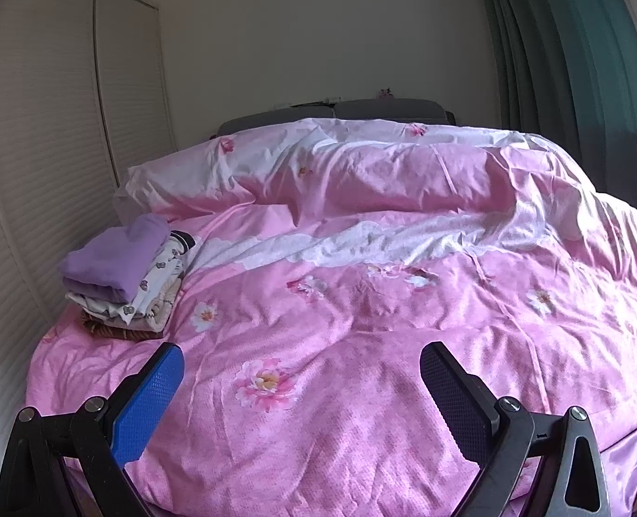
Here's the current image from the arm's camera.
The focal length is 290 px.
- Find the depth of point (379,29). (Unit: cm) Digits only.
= 179.1
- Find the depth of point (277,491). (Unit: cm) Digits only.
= 21.7
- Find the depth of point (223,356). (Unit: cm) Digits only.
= 35.3
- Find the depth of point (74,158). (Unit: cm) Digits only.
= 103.0
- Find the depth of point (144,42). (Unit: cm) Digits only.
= 147.7
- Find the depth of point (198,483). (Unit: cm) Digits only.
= 22.2
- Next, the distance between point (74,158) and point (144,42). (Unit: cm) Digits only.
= 130.0
